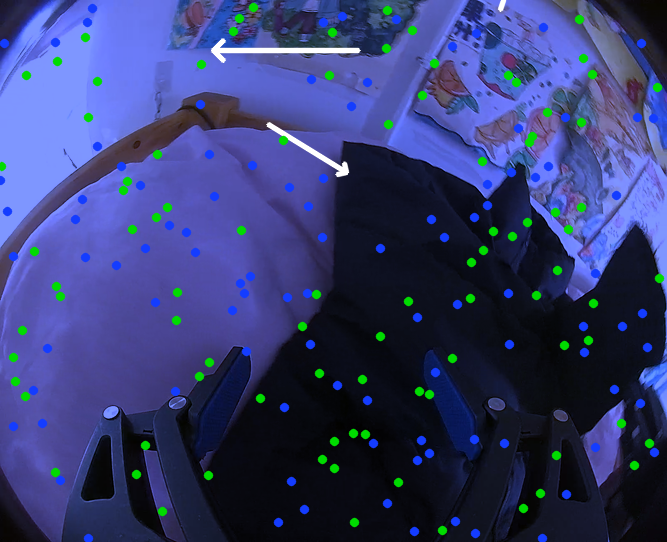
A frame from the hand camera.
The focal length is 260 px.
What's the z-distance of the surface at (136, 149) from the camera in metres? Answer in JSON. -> {"answer_m": 0.246}
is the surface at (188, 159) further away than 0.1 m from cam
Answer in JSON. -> {"answer": true}
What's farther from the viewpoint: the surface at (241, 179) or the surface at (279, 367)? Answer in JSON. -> {"answer": "surface at (241, 179)"}
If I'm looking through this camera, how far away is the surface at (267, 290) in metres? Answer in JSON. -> {"answer_m": 0.161}
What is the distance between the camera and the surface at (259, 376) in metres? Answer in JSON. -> {"answer_m": 0.131}
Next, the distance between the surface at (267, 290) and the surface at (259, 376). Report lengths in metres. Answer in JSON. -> {"answer_m": 0.056}
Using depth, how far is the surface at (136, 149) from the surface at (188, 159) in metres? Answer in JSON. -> {"answer_m": 0.167}
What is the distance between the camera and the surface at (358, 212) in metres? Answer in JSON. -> {"answer_m": 0.200}
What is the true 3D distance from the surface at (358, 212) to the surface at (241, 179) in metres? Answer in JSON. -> {"answer_m": 0.109}
